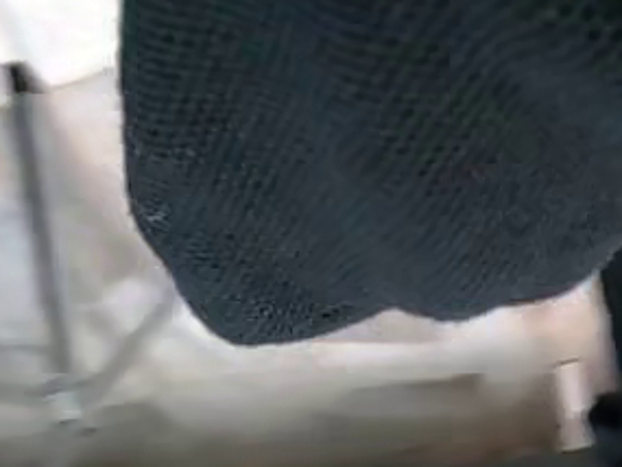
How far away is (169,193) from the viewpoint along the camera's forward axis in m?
0.098

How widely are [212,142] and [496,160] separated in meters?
0.027

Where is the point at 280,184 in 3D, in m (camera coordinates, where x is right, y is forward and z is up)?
(-0.003, 0.088, 0.005)

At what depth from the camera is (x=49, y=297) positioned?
0.965m

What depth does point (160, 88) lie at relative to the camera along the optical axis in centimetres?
8.7

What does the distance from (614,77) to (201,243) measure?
51 mm

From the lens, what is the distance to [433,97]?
0.258ft

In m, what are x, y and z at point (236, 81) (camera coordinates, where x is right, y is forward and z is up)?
(-0.007, 0.084, 0.014)

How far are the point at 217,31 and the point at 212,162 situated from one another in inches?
0.50

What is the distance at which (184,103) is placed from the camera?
8.6 cm

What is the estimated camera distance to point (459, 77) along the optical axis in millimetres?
77

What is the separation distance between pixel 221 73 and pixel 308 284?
0.094 ft

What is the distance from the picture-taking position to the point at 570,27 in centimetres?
7.0

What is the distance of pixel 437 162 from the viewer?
0.080 m

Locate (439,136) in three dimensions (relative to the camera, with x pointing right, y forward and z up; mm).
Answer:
(12, 80, 9)

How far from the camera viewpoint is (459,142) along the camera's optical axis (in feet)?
0.263
